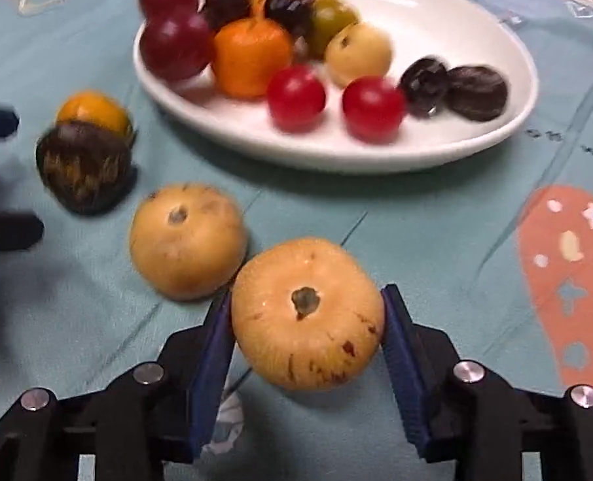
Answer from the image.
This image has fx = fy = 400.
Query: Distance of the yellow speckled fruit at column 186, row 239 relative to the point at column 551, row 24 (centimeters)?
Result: 43.5 cm
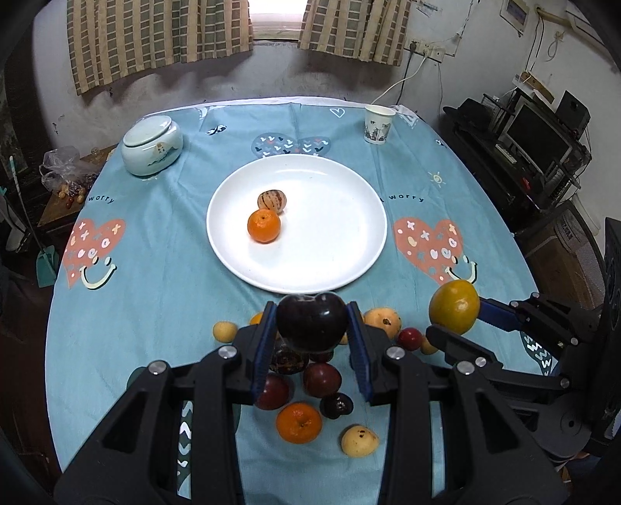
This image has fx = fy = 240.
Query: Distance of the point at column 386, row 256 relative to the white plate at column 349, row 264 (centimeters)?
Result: 6.5 cm
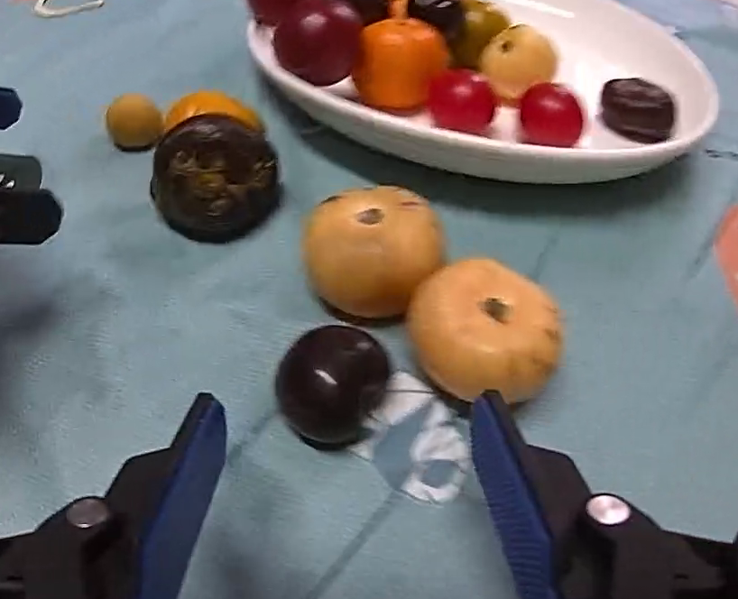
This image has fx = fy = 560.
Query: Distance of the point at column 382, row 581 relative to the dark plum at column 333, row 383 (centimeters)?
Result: 5.3 cm
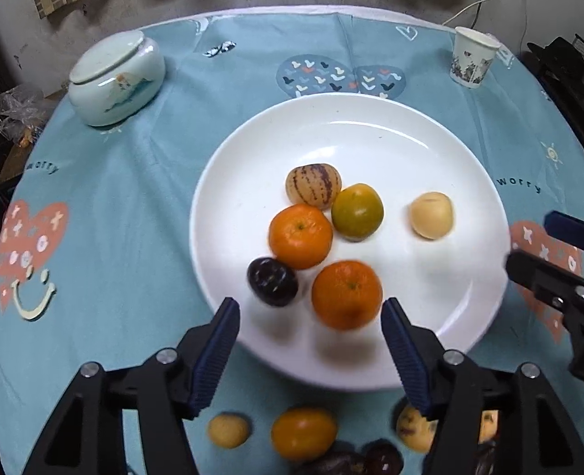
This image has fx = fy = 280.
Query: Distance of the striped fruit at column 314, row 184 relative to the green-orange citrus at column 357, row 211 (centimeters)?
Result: 3.6 cm
